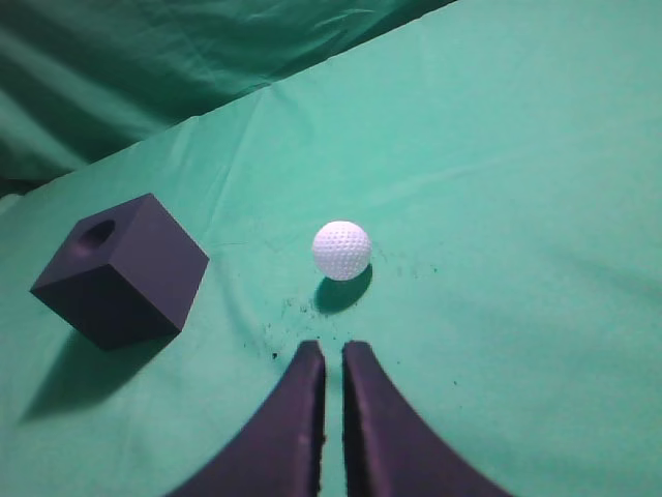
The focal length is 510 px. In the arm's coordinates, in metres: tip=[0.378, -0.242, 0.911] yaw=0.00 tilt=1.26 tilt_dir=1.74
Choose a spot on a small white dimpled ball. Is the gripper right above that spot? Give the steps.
Small white dimpled ball: at (340, 250)
Spot straight below the gripper: (473, 494)
Offset right in the picture ≈ -0.045 m
Offset up in the picture ≈ 0.138 m
Picture right, in the arm's axes = (cos(yaw), sin(yaw)) = (cos(0.00), sin(0.00)) = (1.000, 0.000)
Picture up, in the arm's axes = (-sin(yaw), cos(yaw)) = (0.000, 1.000)
Move = offset right × picture right + offset up × picture up = -0.045 × (1.000, 0.000) + 0.138 × (0.000, 1.000) = (-0.045, 0.138) m
Goal = tip + move = (0.378, -0.242) + (-0.045, 0.138) = (0.333, -0.104) m
Length of the move = √((-0.045)² + 0.138²) = 0.145 m
Lined up (within 0.02 m)? 0.145 ≥ 0.02, so no
